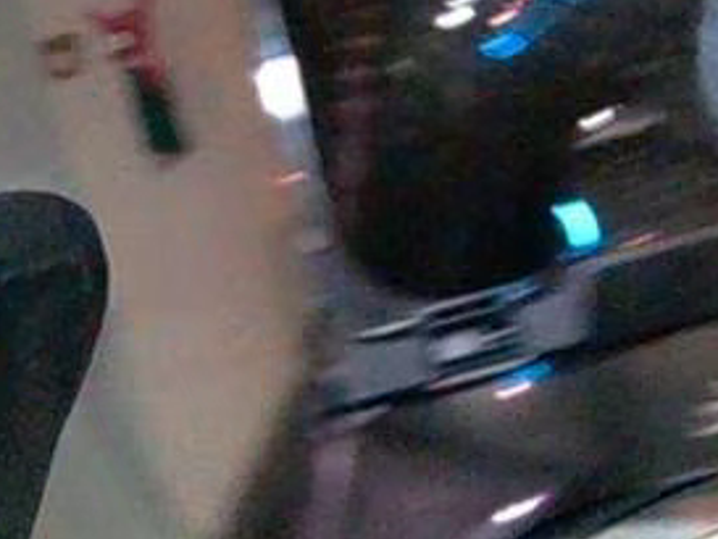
In this image, the depth of point (x=330, y=211) is roughly 21.9 in.
Comparing how far point (x=230, y=537) and point (x=716, y=258) are from the camera, the farther is point (x=716, y=258).
Relative to the camera, point (x=430, y=521) sits at a depth of 20.2 in.
Comparing point (x=327, y=22) with point (x=30, y=280), the nearer to the camera is point (x=30, y=280).
distance from point (x=427, y=303) to point (x=230, y=537) is roughly 8.4 in
